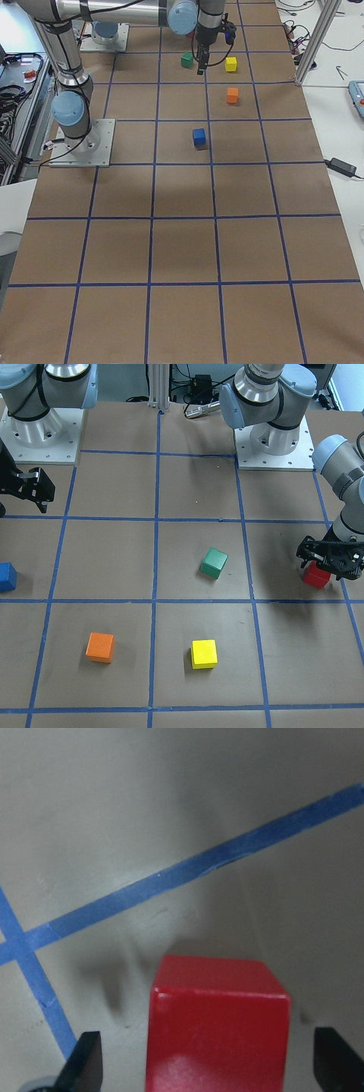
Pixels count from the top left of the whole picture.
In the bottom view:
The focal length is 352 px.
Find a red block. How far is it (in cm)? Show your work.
Location: (221, 1027)
Opposite edges: (148, 1023), (288, 1030)
Span in the image = √((288 − 148)² + (1030 − 1023)²) = 140 px
Actual span ≈ 4.9 cm
Depth = focal length × actual span / span in the image = 352 × 4.9 / 140 = 12.3 cm
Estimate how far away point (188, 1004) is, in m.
0.121
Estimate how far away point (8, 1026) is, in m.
0.178
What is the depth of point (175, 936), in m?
0.170
